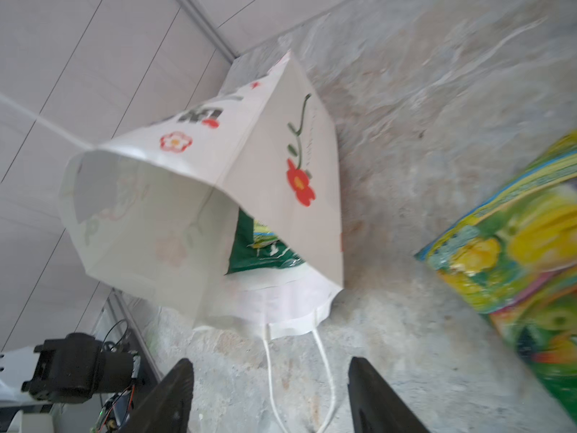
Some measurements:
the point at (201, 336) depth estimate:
368 mm
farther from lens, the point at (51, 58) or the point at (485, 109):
the point at (51, 58)
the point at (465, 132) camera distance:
260 mm
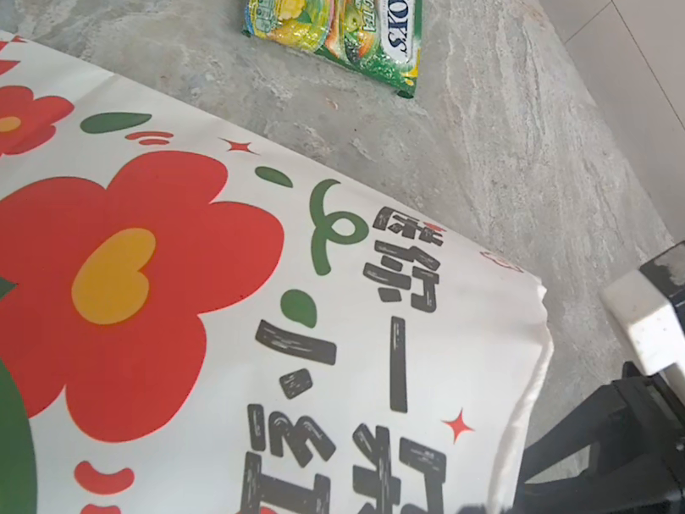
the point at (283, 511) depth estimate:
171 mm
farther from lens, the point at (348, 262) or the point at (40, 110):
the point at (40, 110)
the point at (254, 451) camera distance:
177 mm
